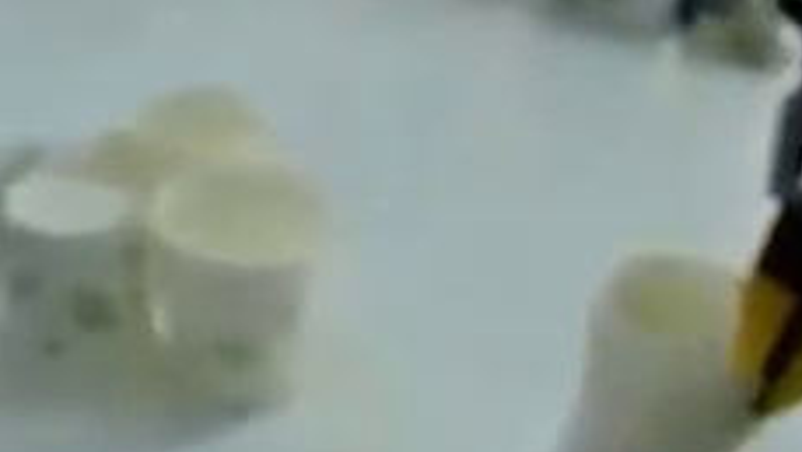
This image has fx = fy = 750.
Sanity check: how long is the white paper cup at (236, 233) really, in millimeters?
98 mm
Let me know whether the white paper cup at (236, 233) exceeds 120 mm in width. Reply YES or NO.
NO
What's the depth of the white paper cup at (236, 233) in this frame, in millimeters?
280 mm
